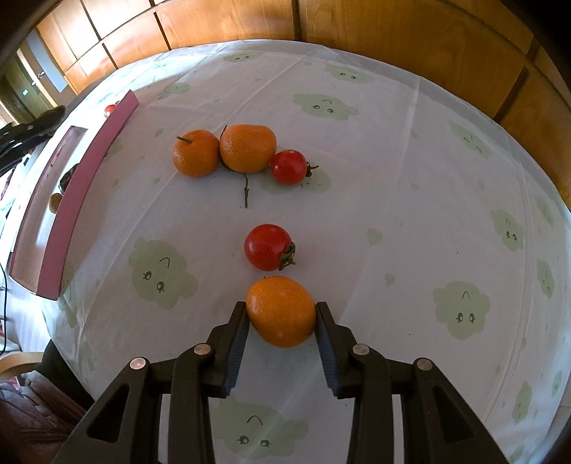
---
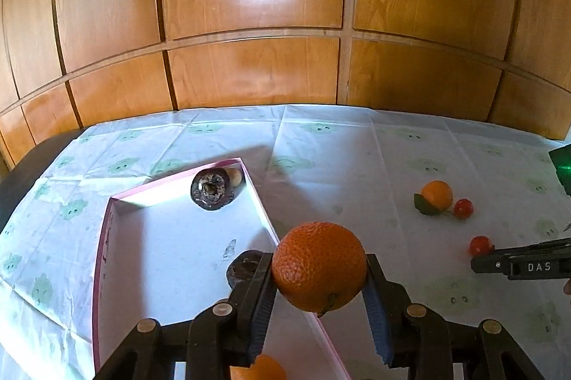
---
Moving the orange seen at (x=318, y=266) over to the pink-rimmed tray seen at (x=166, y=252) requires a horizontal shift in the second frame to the left.
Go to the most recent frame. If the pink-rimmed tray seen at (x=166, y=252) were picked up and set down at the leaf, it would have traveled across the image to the right.
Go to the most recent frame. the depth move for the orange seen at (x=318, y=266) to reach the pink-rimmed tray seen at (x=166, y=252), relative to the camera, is farther
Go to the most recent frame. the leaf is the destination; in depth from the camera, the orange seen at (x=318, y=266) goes farther
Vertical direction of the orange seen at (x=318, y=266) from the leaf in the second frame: down
